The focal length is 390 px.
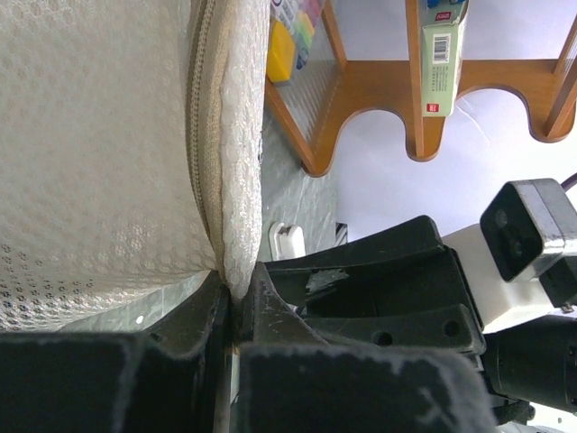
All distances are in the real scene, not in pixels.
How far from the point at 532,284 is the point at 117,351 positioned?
0.753ft

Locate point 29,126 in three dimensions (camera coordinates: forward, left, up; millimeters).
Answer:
(135, 95, 33)

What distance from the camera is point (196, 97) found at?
0.113 m

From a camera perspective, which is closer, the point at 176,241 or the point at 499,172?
the point at 176,241

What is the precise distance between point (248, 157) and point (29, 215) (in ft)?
0.287

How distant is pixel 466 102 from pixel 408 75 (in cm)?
13.6

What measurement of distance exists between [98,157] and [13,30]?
0.187 feet

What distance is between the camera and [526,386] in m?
0.249

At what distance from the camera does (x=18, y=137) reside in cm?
13.4

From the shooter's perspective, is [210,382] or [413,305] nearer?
[210,382]

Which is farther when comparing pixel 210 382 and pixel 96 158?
pixel 96 158

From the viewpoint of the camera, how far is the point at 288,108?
440 millimetres

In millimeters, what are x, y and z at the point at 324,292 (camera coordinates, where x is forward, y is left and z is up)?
(253, -22, -49)

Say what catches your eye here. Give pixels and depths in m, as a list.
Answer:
- closed zipper [205,135]: 0.112 m

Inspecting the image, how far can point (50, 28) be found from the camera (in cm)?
13.6

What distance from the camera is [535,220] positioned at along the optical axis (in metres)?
0.195

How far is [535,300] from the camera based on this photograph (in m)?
0.209

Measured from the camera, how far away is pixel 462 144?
0.667 m
